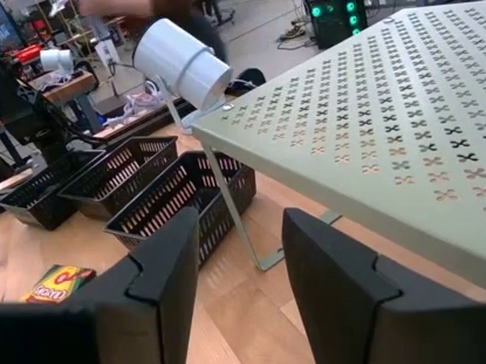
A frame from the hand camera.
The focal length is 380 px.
Input: Give the distance from the end effector fingertips to the black slotted basket @ column 183, row 189. (in millimetres) Roughly is fine.
Output: 373
